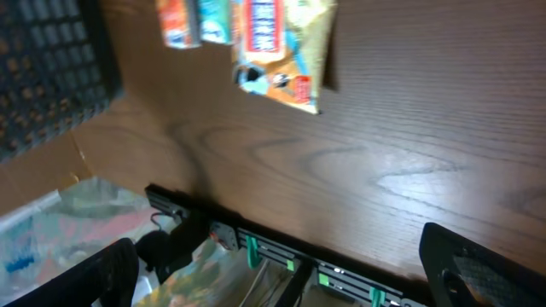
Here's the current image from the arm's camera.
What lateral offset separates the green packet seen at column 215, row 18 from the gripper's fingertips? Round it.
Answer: left by 0.07 metres
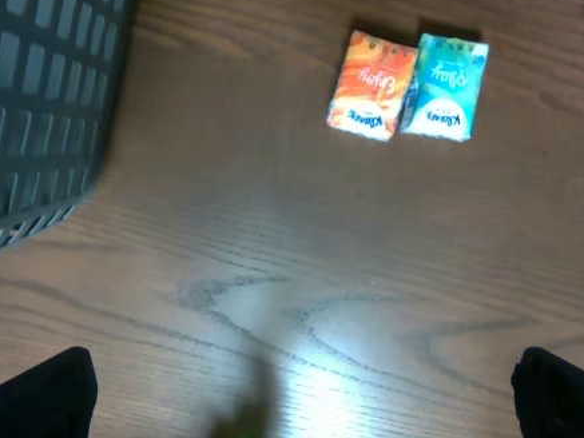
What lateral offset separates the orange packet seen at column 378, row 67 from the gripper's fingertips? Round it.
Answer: right by 0.06 metres
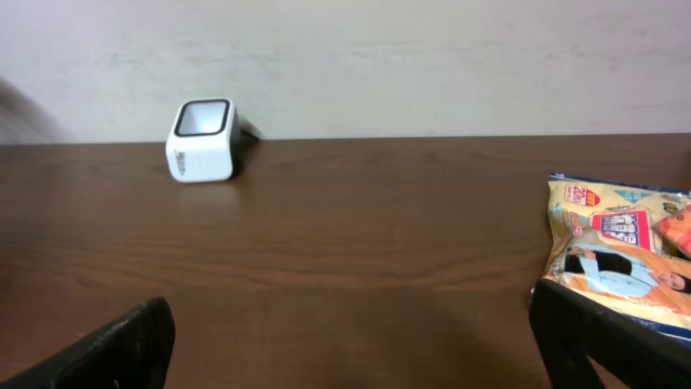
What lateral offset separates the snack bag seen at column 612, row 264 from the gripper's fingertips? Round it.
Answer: right by 0.21 metres
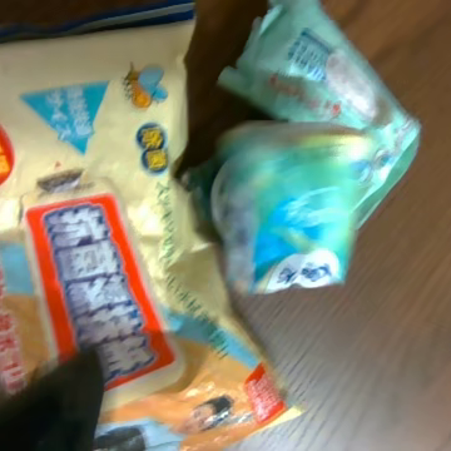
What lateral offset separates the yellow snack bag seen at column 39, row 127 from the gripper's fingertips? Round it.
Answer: left by 0.10 metres
